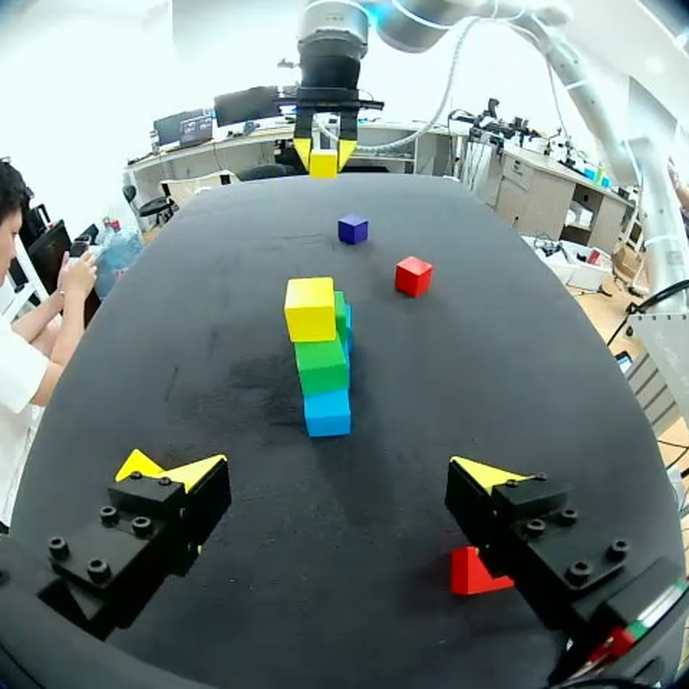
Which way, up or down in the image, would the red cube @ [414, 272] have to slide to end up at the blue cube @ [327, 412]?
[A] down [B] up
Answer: A
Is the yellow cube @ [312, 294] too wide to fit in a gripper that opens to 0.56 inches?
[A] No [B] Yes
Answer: B
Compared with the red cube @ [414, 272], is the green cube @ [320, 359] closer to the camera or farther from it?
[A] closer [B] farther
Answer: A
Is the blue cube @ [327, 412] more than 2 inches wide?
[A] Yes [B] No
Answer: B
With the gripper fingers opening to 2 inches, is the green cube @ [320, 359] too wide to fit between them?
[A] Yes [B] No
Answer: B
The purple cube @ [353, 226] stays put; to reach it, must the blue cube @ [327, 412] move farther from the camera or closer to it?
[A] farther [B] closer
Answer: A
